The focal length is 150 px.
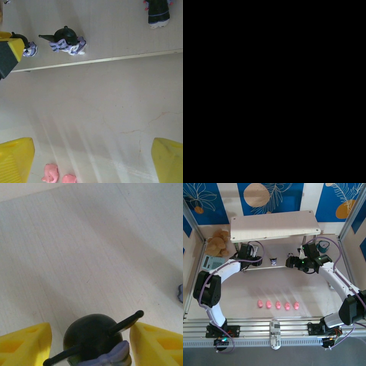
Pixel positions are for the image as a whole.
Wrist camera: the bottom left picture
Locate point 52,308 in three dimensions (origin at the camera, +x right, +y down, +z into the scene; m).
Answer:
(-0.034, 0.029, 0.130)

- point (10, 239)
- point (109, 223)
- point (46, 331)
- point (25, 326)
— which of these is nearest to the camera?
point (46, 331)

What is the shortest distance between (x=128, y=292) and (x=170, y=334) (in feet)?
0.238

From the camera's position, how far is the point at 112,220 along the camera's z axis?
0.167 meters

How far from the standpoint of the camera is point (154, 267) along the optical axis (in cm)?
15.7

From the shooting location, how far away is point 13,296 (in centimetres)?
12.8

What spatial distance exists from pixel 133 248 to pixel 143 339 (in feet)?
0.351

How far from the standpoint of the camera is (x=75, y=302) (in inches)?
5.28

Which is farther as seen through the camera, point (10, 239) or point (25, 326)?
point (10, 239)

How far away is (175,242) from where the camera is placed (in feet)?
0.560

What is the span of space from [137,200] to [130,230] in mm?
46

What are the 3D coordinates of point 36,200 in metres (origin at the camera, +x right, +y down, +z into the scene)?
(-0.060, -0.081, 0.161)

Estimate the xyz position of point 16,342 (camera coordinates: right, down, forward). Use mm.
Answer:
(-36, 33, 71)

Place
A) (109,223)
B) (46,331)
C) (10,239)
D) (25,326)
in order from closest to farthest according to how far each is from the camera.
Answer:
(46,331)
(25,326)
(10,239)
(109,223)

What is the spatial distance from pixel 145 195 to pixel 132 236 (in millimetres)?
64

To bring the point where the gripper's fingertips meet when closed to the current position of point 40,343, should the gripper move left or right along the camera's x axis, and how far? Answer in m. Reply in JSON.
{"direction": "left", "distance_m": 0.026}

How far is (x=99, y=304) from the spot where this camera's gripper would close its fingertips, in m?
0.045

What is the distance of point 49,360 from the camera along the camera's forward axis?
6.8cm

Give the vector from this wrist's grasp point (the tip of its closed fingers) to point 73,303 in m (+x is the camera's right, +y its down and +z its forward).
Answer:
(-0.016, -0.009, 0.040)

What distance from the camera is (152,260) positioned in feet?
0.522

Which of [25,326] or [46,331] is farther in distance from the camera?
[25,326]

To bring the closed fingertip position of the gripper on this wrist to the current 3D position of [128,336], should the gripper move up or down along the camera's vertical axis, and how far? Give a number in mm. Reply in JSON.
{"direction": "down", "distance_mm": 20}

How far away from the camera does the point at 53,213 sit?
0.159 meters

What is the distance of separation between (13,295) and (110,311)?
0.086m

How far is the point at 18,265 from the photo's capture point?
0.136 metres

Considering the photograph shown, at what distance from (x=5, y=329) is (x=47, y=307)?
3.7cm
